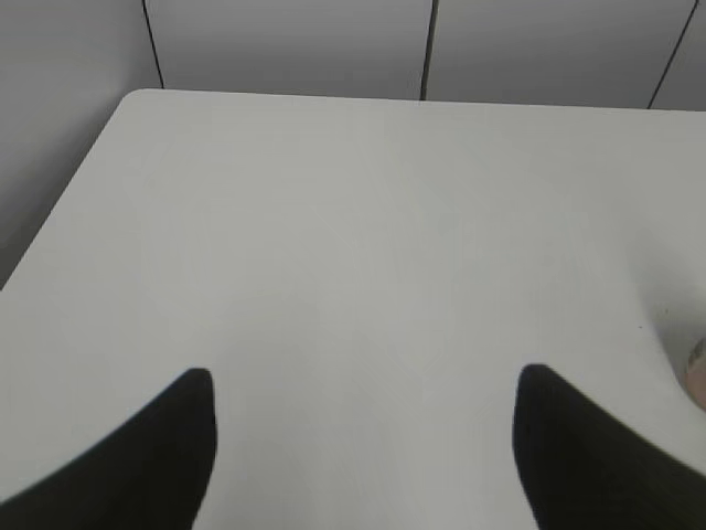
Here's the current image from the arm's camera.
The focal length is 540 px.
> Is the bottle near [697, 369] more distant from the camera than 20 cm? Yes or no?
yes
